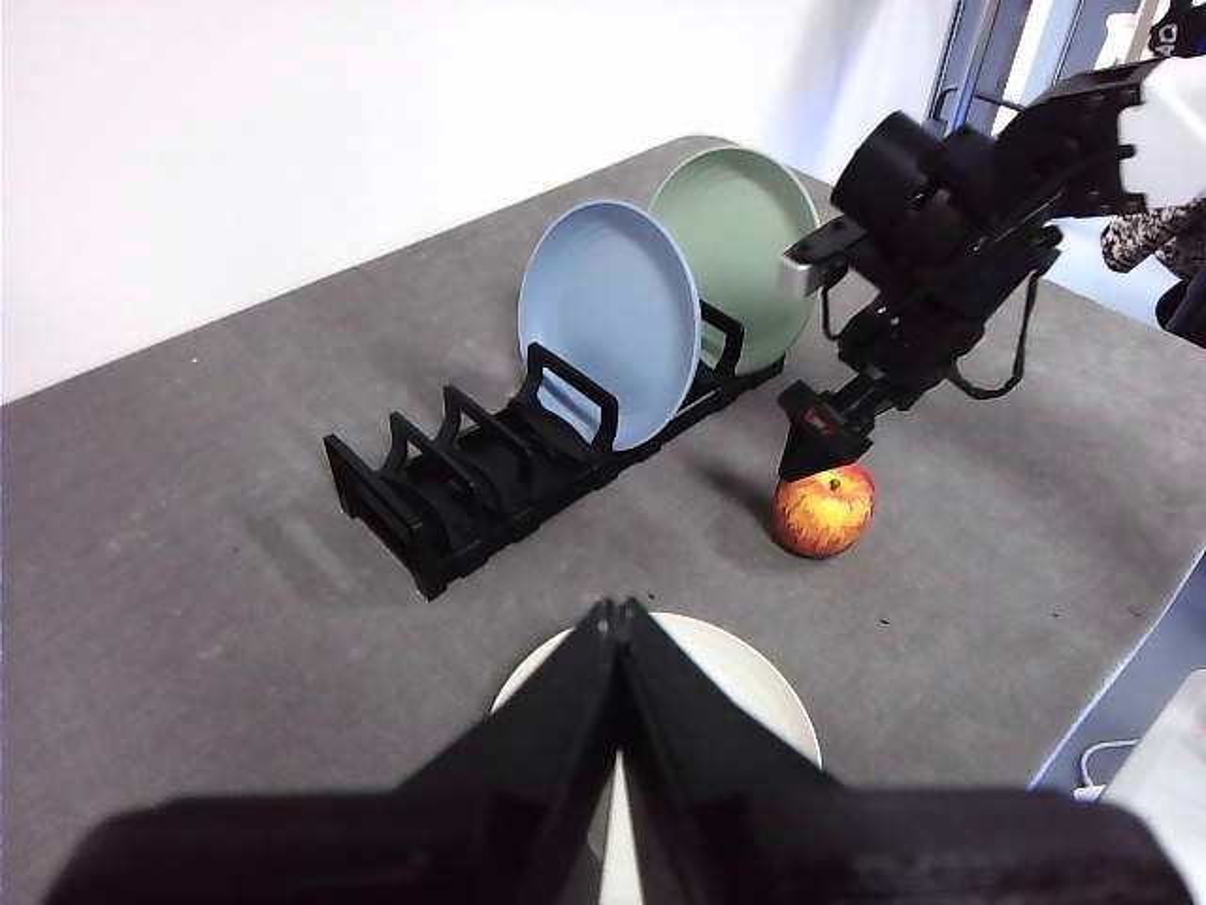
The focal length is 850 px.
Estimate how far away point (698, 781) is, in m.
0.079
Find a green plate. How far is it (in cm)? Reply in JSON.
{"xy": [735, 208], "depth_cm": 75.8}
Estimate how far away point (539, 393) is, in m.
0.726
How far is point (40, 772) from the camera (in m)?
0.513
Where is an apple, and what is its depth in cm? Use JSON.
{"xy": [822, 510], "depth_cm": 61.0}
